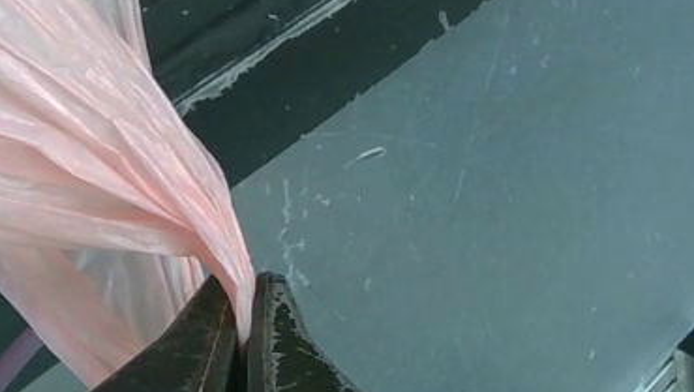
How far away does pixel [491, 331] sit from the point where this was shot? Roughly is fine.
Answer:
51 cm
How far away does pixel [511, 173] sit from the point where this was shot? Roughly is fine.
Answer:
47 cm
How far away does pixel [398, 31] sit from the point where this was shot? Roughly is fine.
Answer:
38 cm
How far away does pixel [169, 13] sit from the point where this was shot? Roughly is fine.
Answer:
31 cm
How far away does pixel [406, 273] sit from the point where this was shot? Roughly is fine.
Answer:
44 cm
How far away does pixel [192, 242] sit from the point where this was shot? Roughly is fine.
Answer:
15 cm
